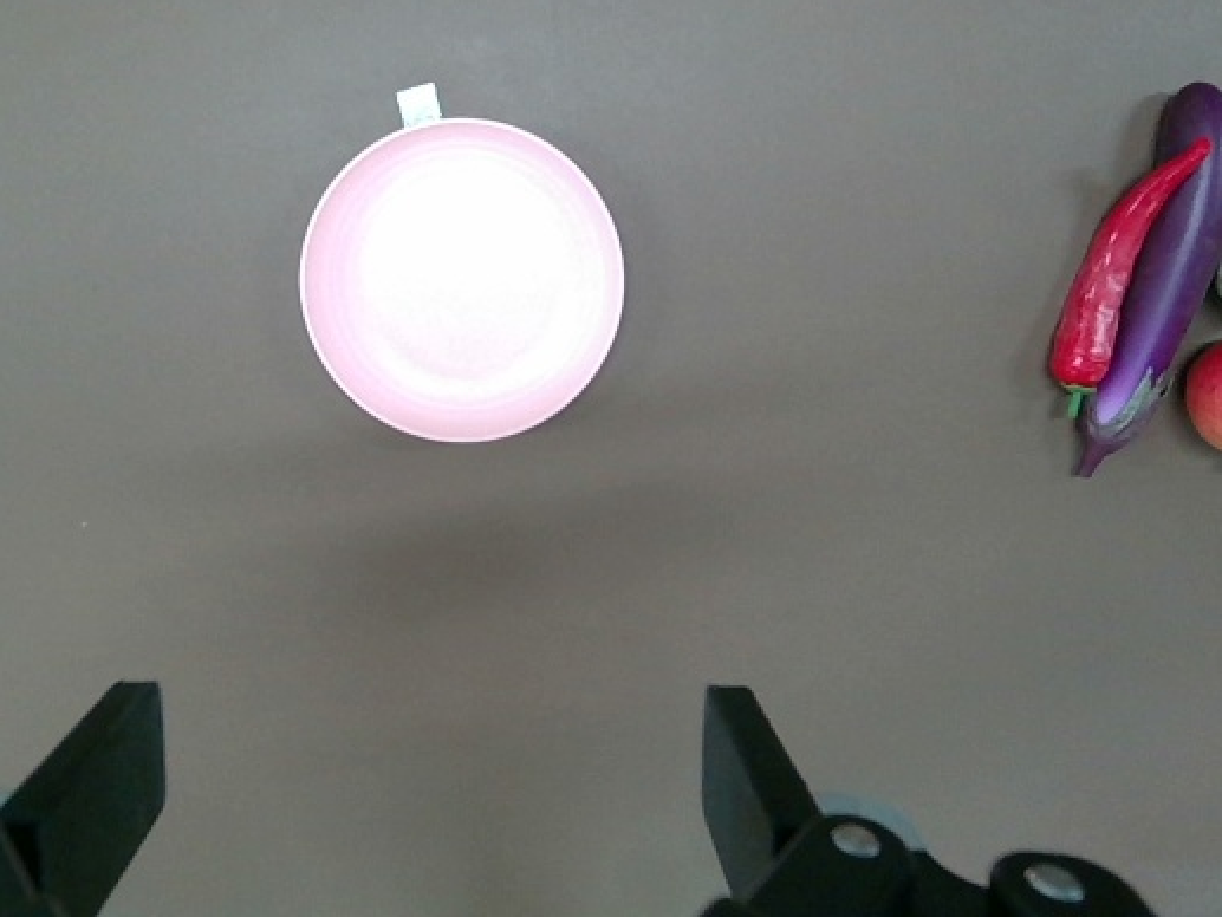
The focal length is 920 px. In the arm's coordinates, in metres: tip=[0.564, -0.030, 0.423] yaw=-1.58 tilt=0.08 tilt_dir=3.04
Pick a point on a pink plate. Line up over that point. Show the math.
Pink plate: pixel (464, 261)
Where the gripper would land: (483, 344)
Gap right in the picture ≈ -0.010 m
Gap up in the picture ≈ 0.053 m
Picture right, in the arm's axes = (cos(yaw), sin(yaw)) = (cos(-1.58), sin(-1.58)) = (-0.009, -1.000)
Picture up, in the arm's axes = (-sin(yaw), cos(yaw)) = (1.000, -0.009)
Move = gap right × picture right + gap up × picture up = -0.010 × (-0.009, -1.000) + 0.053 × (1.000, -0.009) = (0.053, 0.010) m
New position = tip + move = (0.564, -0.030) + (0.053, 0.010) = (0.617, -0.020) m
Length of the move = √(0.053² + 0.010²) = 0.054 m
Lined up already (within 0.02 m)? 0.054 ≥ 0.02, so no
